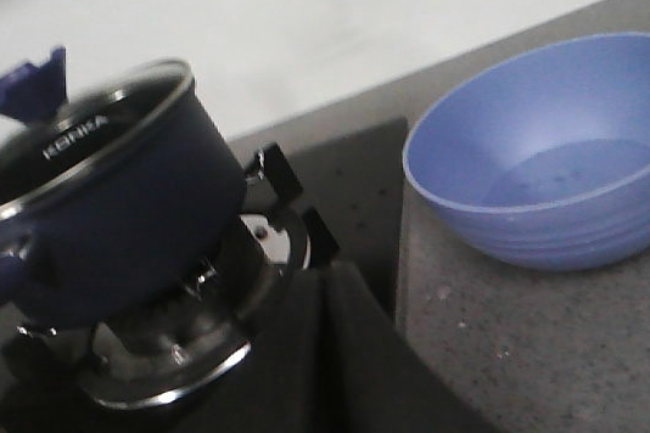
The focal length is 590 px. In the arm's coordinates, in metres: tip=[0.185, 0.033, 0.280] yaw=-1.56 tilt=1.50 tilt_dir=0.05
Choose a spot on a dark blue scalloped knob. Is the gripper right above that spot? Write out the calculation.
Dark blue scalloped knob: pixel (27, 94)
Where the gripper would land: below the picture
Offset right in the picture ≈ -0.156 m
Offset up in the picture ≈ 0.214 m
Picture right, in the arm's axes = (cos(yaw), sin(yaw)) = (cos(-1.56), sin(-1.56)) = (0.011, -1.000)
Picture up, in the arm's axes = (-sin(yaw), cos(yaw)) = (1.000, 0.011)
Move = offset right × picture right + offset up × picture up = -0.156 × (0.011, -1.000) + 0.214 × (1.000, 0.011) = (0.212, 0.158) m
Goal = tip + move = (0.185, 0.033) + (0.212, 0.158) = (0.397, 0.191) m
Length of the move = √(0.212² + 0.158²) = 0.264 m
Lined up (within 0.02 m)? 0.264 ≥ 0.02, so no
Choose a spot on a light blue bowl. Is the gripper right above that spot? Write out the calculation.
Light blue bowl: pixel (562, 159)
Where the gripper would land: below the picture
Offset right in the picture ≈ 0.087 m
Offset up in the picture ≈ 0.225 m
Picture right, in the arm's axes = (cos(yaw), sin(yaw)) = (cos(-1.56), sin(-1.56)) = (0.011, -1.000)
Picture up, in the arm's axes = (-sin(yaw), cos(yaw)) = (1.000, 0.011)
Move = offset right × picture right + offset up × picture up = 0.087 × (0.011, -1.000) + 0.225 × (1.000, 0.011) = (0.226, -0.085) m
Goal = tip + move = (0.185, 0.033) + (0.226, -0.085) = (0.411, -0.052) m
Length of the move = √(0.226² + (-0.085)²) = 0.241 m
Lined up (within 0.02 m)? 0.241 ≥ 0.02, so no
